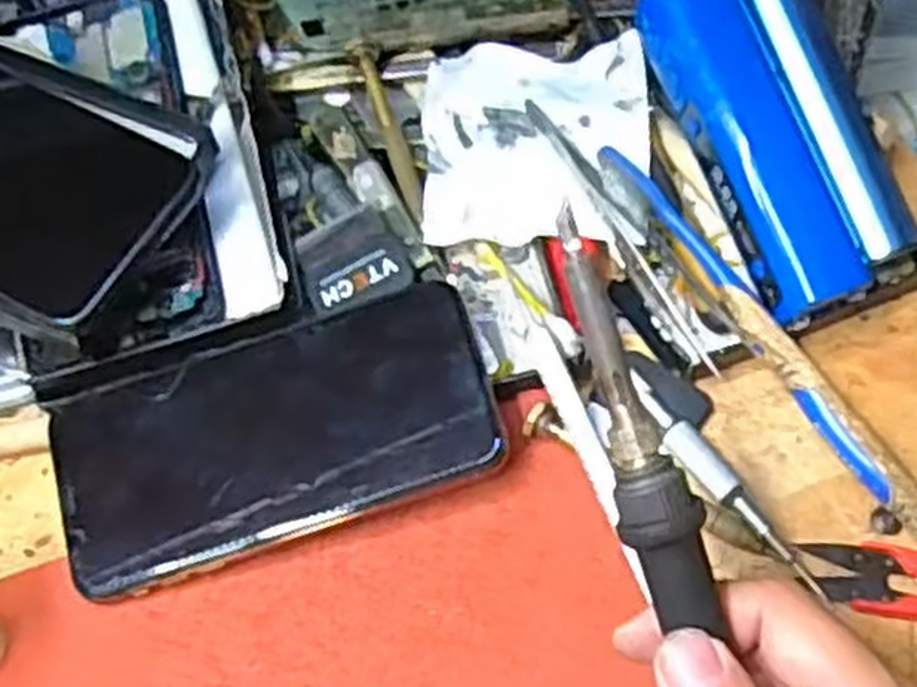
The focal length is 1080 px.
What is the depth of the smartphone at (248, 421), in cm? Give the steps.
Edges: (61, 510), (487, 366)
Real size across the view ≈ 15.5 cm
Size in the image = √((487 − 61)² + (510 − 366)²) = 450 px
Distance = focal length × real size ÷ size in the image = 1080 × 15.5 ÷ 450 = 37.2 cm
